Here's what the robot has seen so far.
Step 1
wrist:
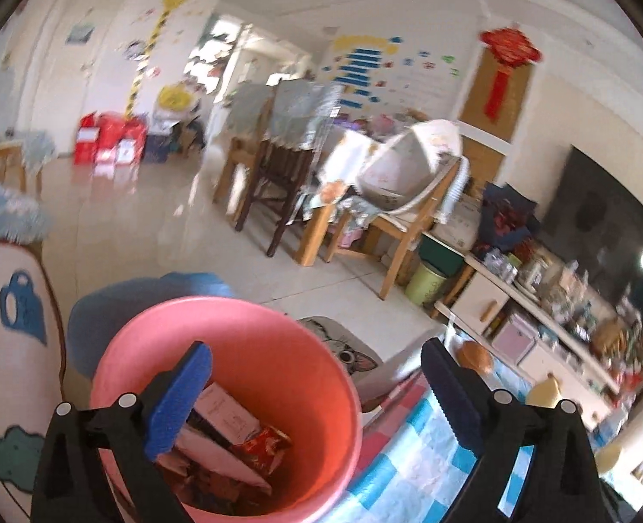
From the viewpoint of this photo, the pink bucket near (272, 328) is 260 mm away.
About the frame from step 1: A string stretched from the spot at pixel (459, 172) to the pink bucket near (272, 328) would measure 1225 mm.
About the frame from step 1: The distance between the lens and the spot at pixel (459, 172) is 1118 mm.
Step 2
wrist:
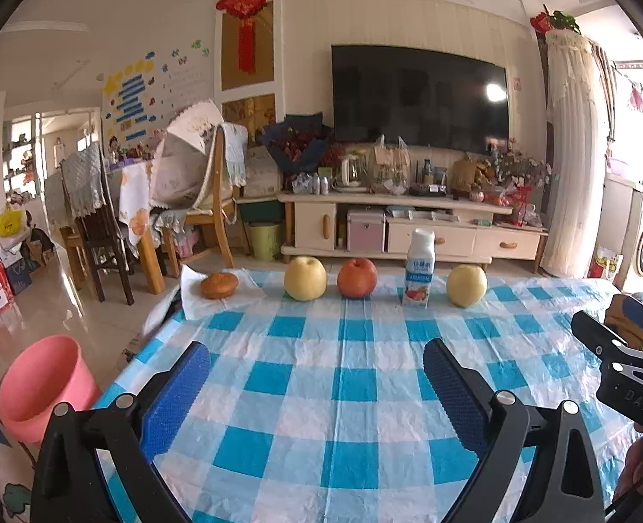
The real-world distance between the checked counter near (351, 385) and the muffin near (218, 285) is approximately 316 mm.
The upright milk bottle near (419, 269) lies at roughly 425 mm from the camera.
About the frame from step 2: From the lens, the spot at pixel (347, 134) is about 1523 mm away.
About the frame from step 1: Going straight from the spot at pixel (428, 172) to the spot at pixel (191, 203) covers 1515 mm.
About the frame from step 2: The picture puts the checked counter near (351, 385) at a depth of 302 mm.
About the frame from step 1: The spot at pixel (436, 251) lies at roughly 1484 mm from the camera.
